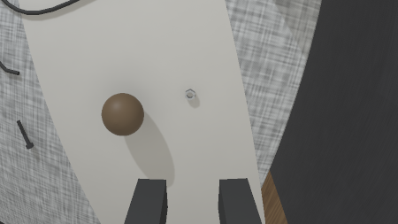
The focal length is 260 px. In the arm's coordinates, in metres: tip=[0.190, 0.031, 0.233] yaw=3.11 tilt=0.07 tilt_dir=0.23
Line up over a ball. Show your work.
Ball: at (122, 114)
Going straight down, the gripper lands at: (202, 87)
Offset right in the picture ≈ -0.072 m
Offset up in the picture ≈ -0.016 m
Picture right, in the arm's axes = (cos(yaw), sin(yaw)) = (cos(3.11), sin(3.11)) = (-1.000, 0.032)
Picture up, in the arm's axes = (-sin(yaw), cos(yaw)) = (-0.032, -1.000)
Move = offset right * picture right + offset up * picture up = -0.072 * (-1.000, 0.032) + (-0.016) * (-0.032, -1.000) = (0.073, 0.014) m
Goal = tip + move = (0.190, 0.031) + (0.073, 0.014) = (0.263, 0.045) m
Length of the move = sqrt(0.073^2 + 0.014^2) = 0.074 m
Lined up before the move (within 0.02 m)? 0.074 >= 0.02, so no
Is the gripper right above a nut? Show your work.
Nut: at (189, 97)
Going straight down, the gripper lands at: (202, 87)
Offset right in the picture ≈ -0.013 m
Offset up in the picture ≈ -0.010 m
Picture right, in the arm's axes = (cos(yaw), sin(yaw)) = (cos(3.11), sin(3.11)) = (-1.000, 0.032)
Picture up, in the arm's axes = (-sin(yaw), cos(yaw)) = (-0.032, -1.000)
Move = offset right * picture right + offset up * picture up = -0.013 * (-1.000, 0.032) + (-0.010) * (-0.032, -1.000) = (0.013, 0.010) m
Goal = tip + move = (0.190, 0.031) + (0.013, 0.010) = (0.203, 0.041) m
Length of the move = sqrt(0.013^2 + 0.010^2) = 0.016 m
Lined up (within 0.02 m)? 0.016 < 0.02, so yes
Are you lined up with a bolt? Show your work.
Bolt: at (25, 135)
Going straight down, the gripper lands at: (202, 87)
Offset right in the picture ≈ -0.227 m
Offset up in the picture ≈ -0.069 m
Picture right, in the arm's axes = (cos(yaw), sin(yaw)) = (cos(3.11), sin(3.11)) = (-1.000, 0.032)
Picture up, in the arm's axes = (-sin(yaw), cos(yaw)) = (-0.032, -1.000)
Move = offset right * picture right + offset up * picture up = -0.227 * (-1.000, 0.032) + (-0.069) * (-0.032, -1.000) = (0.229, 0.062) m
Goal = tip + move = (0.190, 0.031) + (0.229, 0.062) = (0.419, 0.093) m
Length of the move = sqrt(0.229^2 + 0.062^2) = 0.237 m
Lined up (within 0.02 m)? 0.237 >= 0.02, so no
